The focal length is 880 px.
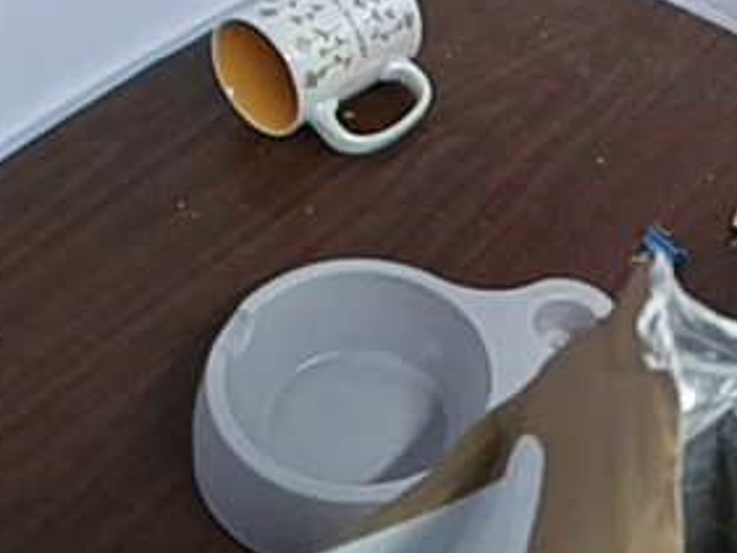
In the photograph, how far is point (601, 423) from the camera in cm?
10.4

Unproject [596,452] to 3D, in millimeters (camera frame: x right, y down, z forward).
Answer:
(27, 21, 102)

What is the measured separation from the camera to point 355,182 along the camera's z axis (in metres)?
0.560

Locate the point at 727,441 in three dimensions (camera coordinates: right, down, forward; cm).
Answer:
(4.4, 1.9, 10.1)

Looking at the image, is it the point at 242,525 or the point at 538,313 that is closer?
the point at 242,525

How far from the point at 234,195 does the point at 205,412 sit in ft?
0.658

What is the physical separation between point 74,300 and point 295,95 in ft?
0.642

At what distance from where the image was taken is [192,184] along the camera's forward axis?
0.559 meters

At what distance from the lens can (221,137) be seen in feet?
1.945

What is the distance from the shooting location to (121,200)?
21.64 inches

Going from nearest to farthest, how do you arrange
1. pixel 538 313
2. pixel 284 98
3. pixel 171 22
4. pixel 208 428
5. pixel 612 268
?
pixel 208 428, pixel 538 313, pixel 612 268, pixel 284 98, pixel 171 22

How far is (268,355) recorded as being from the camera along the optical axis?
43.2 centimetres

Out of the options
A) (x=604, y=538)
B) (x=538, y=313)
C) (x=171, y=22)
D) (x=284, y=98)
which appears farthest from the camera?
(x=171, y=22)

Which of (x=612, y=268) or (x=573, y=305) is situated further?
(x=612, y=268)

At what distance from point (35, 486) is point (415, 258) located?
9.71 inches

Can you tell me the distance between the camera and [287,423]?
43.0 centimetres

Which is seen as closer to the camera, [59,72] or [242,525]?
[242,525]

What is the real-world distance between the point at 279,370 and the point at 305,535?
0.100m

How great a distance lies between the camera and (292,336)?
1.449 feet

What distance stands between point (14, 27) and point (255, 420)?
13.84 inches

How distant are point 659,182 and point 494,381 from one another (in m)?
0.251

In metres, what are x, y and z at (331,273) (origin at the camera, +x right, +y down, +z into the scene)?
(-0.018, -0.001, 0.435)

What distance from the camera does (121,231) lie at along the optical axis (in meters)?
0.530
